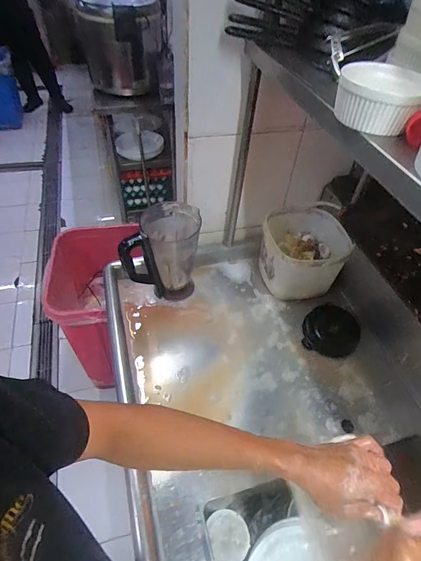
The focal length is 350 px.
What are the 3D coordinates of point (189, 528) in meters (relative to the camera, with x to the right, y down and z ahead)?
(-0.038, 0.451, 0.641)

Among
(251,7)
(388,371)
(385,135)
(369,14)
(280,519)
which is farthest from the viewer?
(388,371)

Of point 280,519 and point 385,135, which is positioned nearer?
point 385,135

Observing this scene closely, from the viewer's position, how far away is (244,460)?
441 millimetres

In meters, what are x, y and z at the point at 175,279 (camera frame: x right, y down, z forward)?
(-0.093, -0.002, 0.934)

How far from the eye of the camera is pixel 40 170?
2.47m

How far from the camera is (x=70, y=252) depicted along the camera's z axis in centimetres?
142.2

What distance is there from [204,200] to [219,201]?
0.148ft

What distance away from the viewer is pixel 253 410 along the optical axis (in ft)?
2.70

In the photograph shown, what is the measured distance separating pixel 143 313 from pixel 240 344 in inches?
10.77

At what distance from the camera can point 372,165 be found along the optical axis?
0.92 metres

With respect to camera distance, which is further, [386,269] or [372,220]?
[372,220]

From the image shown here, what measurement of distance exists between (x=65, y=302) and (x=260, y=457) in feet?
4.02

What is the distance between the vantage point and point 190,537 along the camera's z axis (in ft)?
2.07

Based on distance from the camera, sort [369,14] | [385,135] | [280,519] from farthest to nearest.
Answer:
[280,519], [369,14], [385,135]

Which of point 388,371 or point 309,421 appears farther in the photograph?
point 388,371

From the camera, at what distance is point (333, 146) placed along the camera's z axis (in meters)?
0.89

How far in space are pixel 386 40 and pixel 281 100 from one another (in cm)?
26.0

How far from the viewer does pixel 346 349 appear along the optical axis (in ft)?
3.08

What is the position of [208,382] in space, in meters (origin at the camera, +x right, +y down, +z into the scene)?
(-0.005, 0.249, 0.862)

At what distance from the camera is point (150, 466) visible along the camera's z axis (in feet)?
1.48

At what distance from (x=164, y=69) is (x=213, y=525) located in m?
1.79

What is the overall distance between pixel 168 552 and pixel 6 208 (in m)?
2.36
